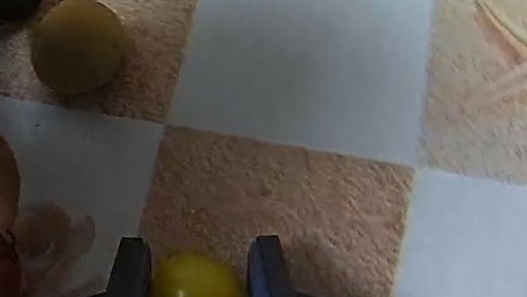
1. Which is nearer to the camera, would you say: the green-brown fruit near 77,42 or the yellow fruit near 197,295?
the yellow fruit
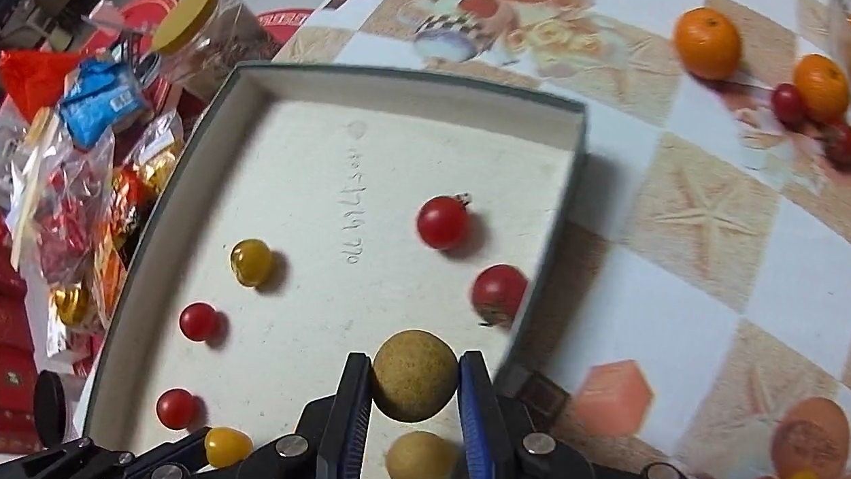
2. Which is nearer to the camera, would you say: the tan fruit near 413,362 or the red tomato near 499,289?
the tan fruit
